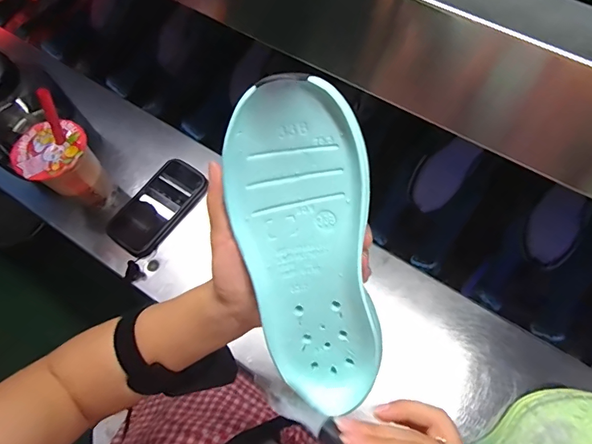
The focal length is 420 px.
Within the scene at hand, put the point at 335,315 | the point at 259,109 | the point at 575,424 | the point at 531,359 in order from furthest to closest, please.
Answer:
1. the point at 531,359
2. the point at 575,424
3. the point at 335,315
4. the point at 259,109

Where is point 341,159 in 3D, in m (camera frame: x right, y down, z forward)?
(0.028, -0.038, 0.257)

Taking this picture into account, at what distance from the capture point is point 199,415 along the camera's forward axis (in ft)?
1.638

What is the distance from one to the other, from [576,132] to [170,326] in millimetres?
531

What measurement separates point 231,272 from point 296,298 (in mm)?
48

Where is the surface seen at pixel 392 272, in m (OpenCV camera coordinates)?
(0.136, 0.070, 0.586)

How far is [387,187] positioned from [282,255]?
44.0 cm

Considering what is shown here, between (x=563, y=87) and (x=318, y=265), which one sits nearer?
(x=318, y=265)

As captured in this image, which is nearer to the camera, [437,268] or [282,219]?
[282,219]

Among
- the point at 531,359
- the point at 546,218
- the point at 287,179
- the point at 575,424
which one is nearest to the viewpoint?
the point at 287,179

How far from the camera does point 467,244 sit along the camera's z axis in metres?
0.682

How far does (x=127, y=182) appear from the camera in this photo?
69.9cm

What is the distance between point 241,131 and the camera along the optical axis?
25.0cm

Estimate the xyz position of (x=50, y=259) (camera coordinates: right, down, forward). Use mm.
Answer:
(-1135, 171, 2044)

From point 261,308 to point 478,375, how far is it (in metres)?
0.374

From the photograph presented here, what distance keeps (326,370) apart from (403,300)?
288mm

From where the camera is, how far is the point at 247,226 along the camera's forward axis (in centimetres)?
28.2

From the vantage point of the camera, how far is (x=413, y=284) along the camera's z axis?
22.90 inches

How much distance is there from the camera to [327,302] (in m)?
0.294

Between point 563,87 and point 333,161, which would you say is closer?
point 333,161

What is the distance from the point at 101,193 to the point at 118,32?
437 mm

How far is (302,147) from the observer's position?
0.843 feet

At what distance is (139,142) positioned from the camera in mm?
730
